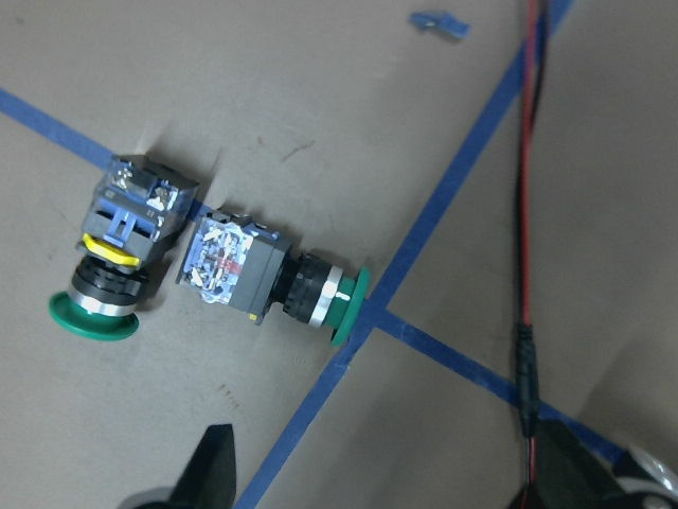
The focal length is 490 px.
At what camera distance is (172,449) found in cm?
25.8

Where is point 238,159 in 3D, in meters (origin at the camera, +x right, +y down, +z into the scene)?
(-0.048, -0.045, 0.229)

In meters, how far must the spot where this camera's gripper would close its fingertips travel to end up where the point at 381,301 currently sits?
0.09

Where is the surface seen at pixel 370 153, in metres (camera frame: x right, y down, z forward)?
(0.013, -0.048, 0.229)

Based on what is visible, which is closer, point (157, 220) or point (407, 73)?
point (157, 220)

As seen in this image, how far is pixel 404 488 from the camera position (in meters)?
0.27

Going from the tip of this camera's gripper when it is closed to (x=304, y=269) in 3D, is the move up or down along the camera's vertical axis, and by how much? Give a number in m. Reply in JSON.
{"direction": "up", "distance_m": 0.052}

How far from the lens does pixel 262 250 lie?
208 millimetres

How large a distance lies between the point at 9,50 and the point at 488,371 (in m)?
0.27

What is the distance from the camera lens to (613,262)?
9.51 inches

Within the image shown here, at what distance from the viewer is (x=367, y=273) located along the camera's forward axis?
0.711ft

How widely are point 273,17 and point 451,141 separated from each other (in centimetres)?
9.7

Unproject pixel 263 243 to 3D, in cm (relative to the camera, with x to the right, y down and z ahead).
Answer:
(-3.3, -0.6, 20.7)

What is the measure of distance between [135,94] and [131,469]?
0.19m

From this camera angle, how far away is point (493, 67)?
222 millimetres

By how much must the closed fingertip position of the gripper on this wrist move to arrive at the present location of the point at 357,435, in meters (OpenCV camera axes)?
(-0.004, 0.037, 0.098)

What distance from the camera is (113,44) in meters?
0.22

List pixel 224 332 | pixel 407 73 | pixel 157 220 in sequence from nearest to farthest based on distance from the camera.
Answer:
1. pixel 157 220
2. pixel 407 73
3. pixel 224 332

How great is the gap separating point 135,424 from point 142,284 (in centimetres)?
8.9

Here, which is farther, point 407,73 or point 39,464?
point 39,464

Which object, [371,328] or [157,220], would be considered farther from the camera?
[371,328]

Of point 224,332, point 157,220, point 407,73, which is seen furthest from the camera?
point 224,332

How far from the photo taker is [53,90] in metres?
0.22

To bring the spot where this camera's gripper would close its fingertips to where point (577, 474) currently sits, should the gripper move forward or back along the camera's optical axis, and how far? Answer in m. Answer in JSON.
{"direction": "back", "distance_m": 0.044}

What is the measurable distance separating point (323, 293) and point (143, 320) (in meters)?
0.10

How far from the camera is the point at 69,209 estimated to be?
0.23 meters

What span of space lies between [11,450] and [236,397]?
124mm
